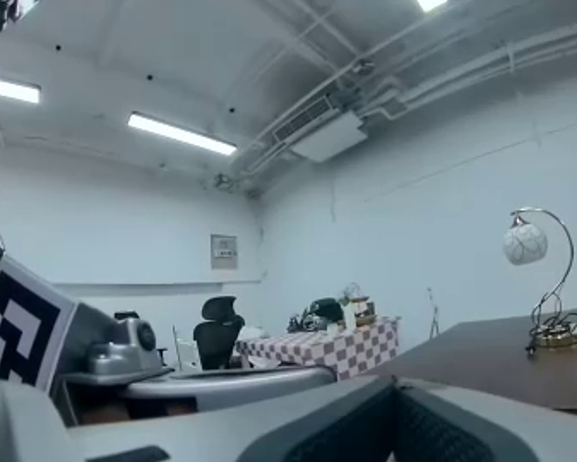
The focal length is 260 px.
<question>Straight-line distance, pixel (476, 113) to the lamp at (529, 242)? Tell me briefly.</question>
<answer>Best guess: 7.5 feet.</answer>
<question>How far is pixel (550, 86) located from pixel (394, 50)? Tell me briefly.</question>
<answer>It comes to 5.3 feet.</answer>
<question>Can you tell how far the lamp at (529, 242) is from the camera? Tell me briefly.</question>
<answer>1.5 feet.</answer>
